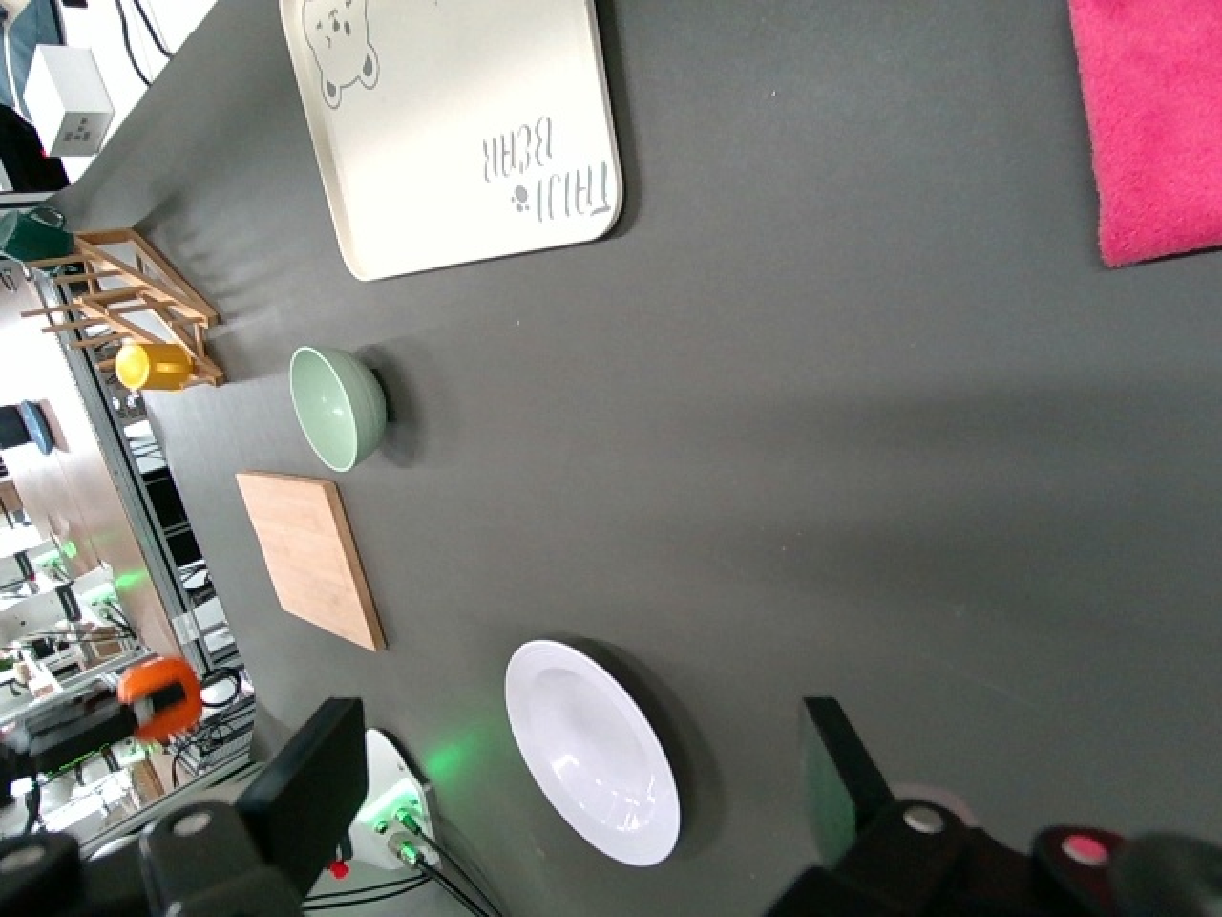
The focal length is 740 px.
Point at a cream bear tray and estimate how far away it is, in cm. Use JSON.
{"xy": [461, 113], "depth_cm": 55.4}
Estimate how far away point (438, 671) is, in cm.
91.0
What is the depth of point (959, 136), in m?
0.335
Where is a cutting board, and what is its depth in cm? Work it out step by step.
Position in the image: (298, 516)
Edges: (284, 476), (339, 635)
Size in pixels = √((339 − 284)² + (635 − 476)²) = 168 px
Actual size ≈ 24.4 cm
Distance = focal length × actual size / size in pixels = 740 × 24.4 / 168 = 107.5 cm
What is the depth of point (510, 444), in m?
0.653
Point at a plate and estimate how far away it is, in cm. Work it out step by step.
Position in the image: (587, 744)
Edges: (521, 646), (663, 859)
Size in pixels = √((663 − 521)² + (859 − 646)²) = 256 px
Actual size ≈ 22.0 cm
Distance = focal length × actual size / size in pixels = 740 × 22.0 / 256 = 63.6 cm
